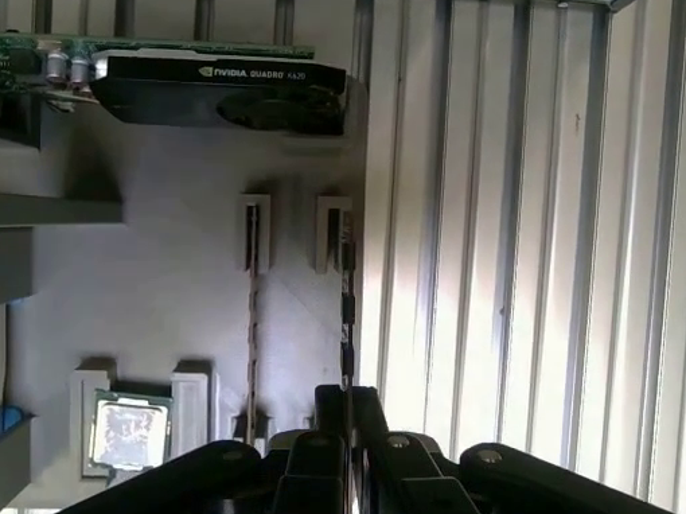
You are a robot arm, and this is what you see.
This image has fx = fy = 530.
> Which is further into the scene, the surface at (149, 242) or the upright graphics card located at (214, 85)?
The surface at (149, 242).
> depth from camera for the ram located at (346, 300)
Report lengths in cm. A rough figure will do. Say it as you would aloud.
Twenty-one centimetres.
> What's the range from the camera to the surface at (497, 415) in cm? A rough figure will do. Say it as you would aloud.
Twenty-eight centimetres.
